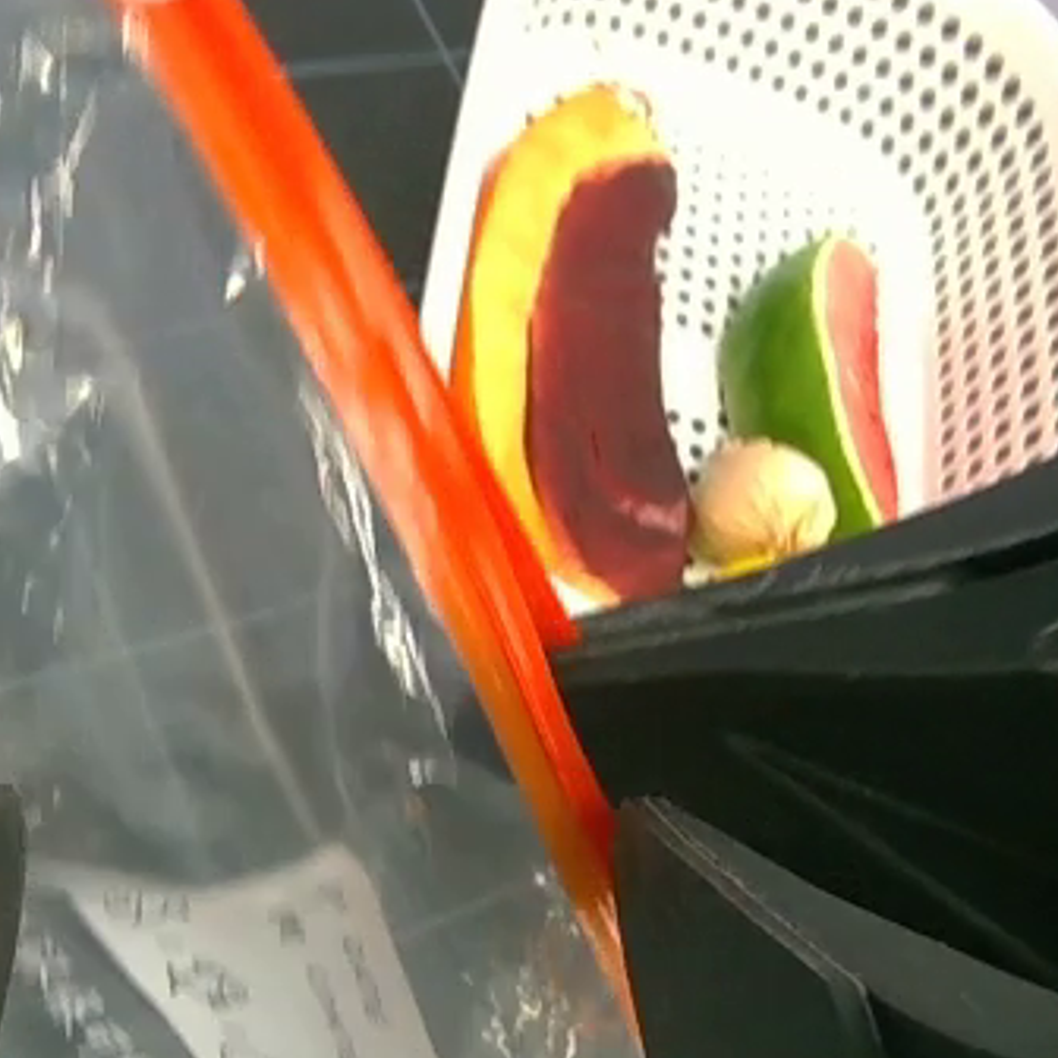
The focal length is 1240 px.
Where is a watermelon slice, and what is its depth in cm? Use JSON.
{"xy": [801, 354], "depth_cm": 43.0}
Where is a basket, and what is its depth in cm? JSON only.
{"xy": [858, 80], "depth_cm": 51.6}
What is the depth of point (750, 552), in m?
0.410
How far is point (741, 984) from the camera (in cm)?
10.5
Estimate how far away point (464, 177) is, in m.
0.361
